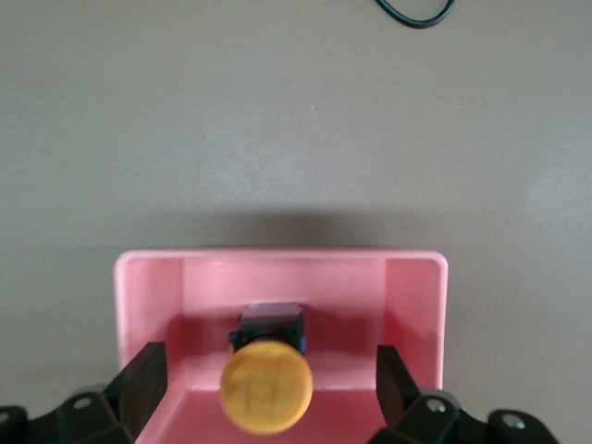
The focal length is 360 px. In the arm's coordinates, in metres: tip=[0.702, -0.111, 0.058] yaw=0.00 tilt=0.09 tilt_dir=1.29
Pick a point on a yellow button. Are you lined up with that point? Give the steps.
Yellow button: pixel (266, 386)
Spot straight below the gripper: (274, 353)
Gap right in the picture ≈ -0.002 m
Gap up in the picture ≈ -0.006 m
Picture right, in the arm's axes = (cos(yaw), sin(yaw)) = (cos(0.00), sin(0.00)) = (1.000, 0.000)
Picture up, in the arm's axes = (-sin(yaw), cos(yaw)) = (0.000, 1.000)
Move = gap right · picture right + gap up · picture up = -0.002 · (1.000, 0.000) + (-0.006) · (0.000, 1.000) = (-0.002, -0.006) m
Goal = tip + move = (0.702, -0.111) + (-0.002, -0.006) = (0.700, -0.117) m
Length of the move = √((-0.002)² + (-0.006)²) = 0.006 m
Lined up (within 0.02 m)? 0.006 < 0.02, so yes
